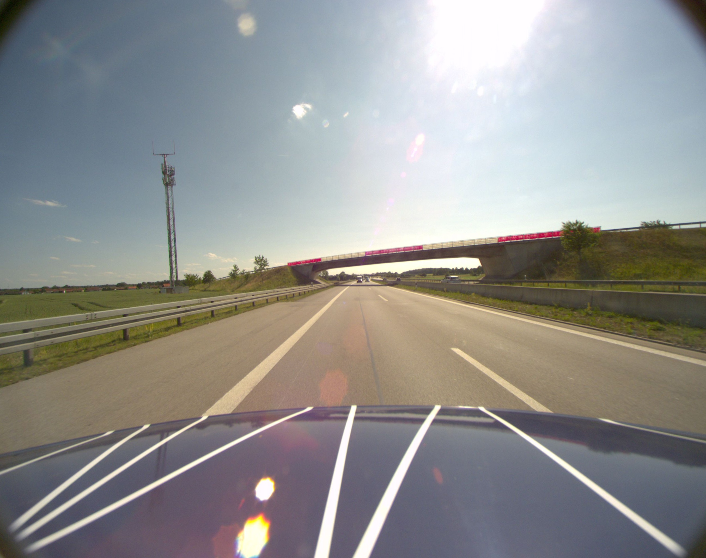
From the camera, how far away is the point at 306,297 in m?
22.2

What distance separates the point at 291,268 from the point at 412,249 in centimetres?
3524

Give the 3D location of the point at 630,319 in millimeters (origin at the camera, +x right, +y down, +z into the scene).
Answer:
(7947, 1088, 7142)

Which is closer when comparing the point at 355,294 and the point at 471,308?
the point at 471,308

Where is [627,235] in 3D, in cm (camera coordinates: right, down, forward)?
(3935, -667, 3566)

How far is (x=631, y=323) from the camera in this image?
6.98 meters

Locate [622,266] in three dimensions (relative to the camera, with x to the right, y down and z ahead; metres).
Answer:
(33.77, -1.95, 31.21)

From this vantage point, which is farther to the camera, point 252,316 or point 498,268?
point 498,268

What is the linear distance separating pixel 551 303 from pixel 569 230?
3286 cm

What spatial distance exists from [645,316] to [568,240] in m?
37.2

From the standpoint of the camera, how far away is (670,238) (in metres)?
33.3

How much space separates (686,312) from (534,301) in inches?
203

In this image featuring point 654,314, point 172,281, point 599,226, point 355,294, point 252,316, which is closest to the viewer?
point 654,314

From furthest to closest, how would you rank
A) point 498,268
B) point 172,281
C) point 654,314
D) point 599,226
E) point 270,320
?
point 172,281
point 498,268
point 599,226
point 270,320
point 654,314

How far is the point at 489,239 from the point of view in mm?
45539

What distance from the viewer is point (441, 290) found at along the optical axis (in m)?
22.7

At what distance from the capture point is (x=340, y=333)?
7.57m

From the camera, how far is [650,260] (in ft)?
101

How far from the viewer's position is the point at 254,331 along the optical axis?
27.4ft

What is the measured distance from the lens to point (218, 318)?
11.4 meters

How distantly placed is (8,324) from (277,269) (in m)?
56.8

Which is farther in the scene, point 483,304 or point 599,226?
point 599,226

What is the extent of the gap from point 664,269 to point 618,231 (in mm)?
10082
